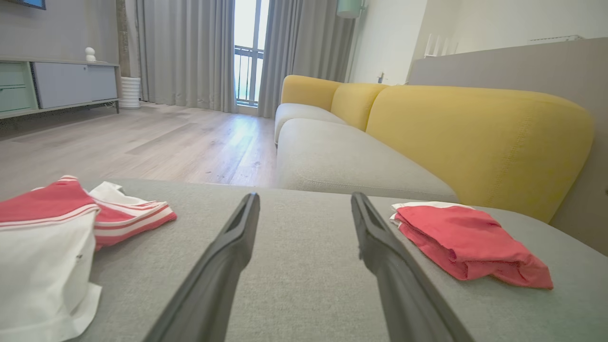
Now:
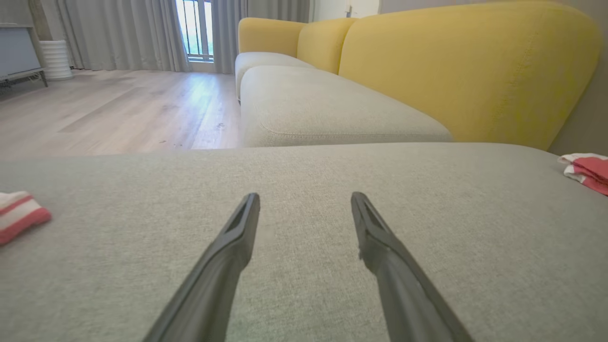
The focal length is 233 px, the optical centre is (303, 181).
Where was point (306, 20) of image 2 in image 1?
[342, 79]
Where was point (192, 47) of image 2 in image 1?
[241, 93]
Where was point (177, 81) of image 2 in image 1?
[225, 121]
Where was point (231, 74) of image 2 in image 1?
[271, 118]
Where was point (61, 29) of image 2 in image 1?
[138, 68]
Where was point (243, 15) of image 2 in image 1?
[289, 70]
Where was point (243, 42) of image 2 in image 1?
[285, 94]
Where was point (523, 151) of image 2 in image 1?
[509, 217]
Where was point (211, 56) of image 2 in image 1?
[256, 102]
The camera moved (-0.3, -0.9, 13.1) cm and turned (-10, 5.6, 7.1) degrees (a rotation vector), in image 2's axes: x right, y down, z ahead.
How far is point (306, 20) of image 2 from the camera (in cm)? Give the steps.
Match in image 1: (342, 79)
Lens distortion: small
With the camera's turn undone = (342, 79) rotated by (10, -5.6, -7.1) degrees = (305, 24)
Shift in y = 24 − 20 = 4 px, too small to triangulate
Estimated depth ≈ 313.6 cm
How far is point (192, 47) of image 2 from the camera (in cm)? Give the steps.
Match in image 1: (241, 93)
Lens distortion: small
With the camera's turn undone = (241, 93) rotated by (10, -5.6, -7.1) degrees = (195, 50)
Shift in x = 195 − 192 = 3 px, too small to triangulate
Estimated depth ≈ 308.9 cm
